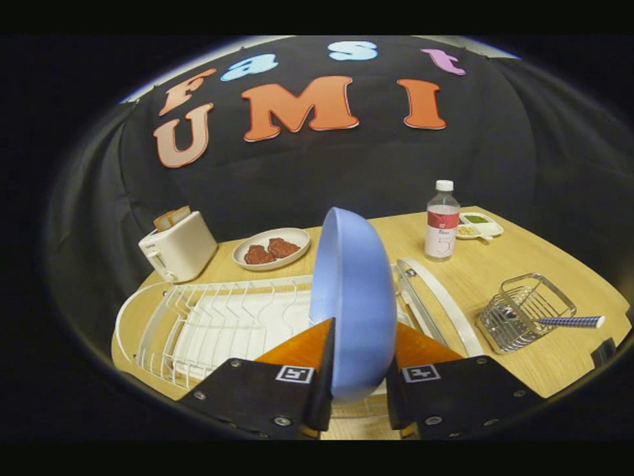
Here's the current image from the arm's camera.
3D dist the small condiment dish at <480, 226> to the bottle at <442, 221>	22.0 cm
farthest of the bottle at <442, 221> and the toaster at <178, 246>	the toaster
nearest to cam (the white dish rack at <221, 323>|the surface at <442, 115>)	the white dish rack at <221, 323>
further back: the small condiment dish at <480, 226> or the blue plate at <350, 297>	the small condiment dish
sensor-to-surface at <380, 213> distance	70.5 cm
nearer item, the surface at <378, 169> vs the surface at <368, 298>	the surface at <368, 298>
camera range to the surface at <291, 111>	54.9 cm
